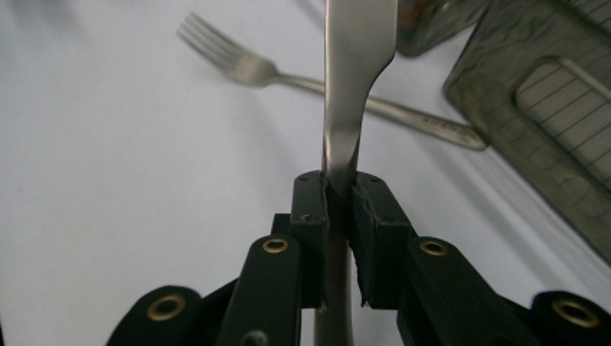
At which pixel can you see the steel table knife, and how far away, in cm?
=> (358, 80), 9.3 cm
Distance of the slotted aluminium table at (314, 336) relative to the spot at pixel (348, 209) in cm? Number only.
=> No slotted aluminium table in this image
